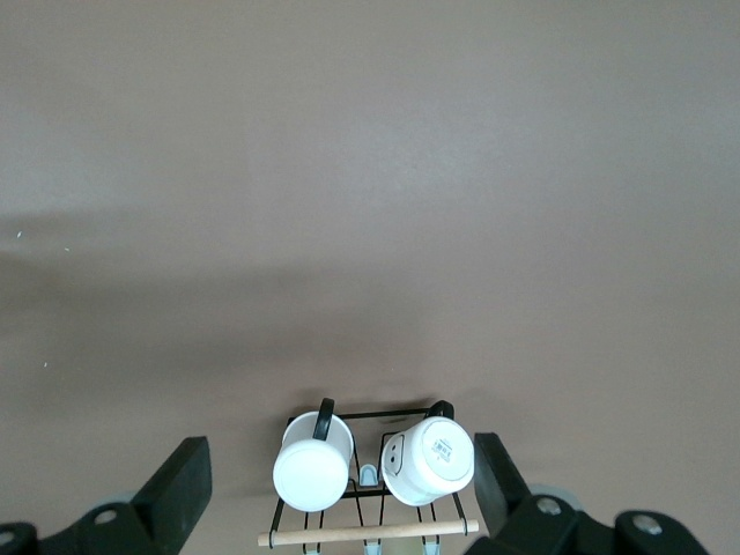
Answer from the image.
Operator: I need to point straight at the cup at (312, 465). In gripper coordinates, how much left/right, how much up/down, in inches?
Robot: left: 2.2 inches / down: 7.8 inches
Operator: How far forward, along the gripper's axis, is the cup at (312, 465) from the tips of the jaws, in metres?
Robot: 0.336 metres
